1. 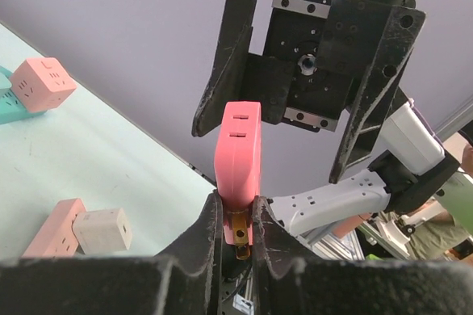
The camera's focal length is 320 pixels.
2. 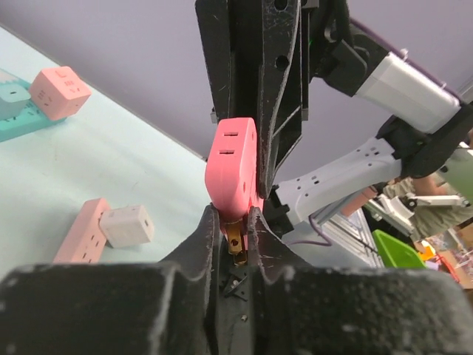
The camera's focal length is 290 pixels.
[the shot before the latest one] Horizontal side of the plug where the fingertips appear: right
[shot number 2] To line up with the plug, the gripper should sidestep left.
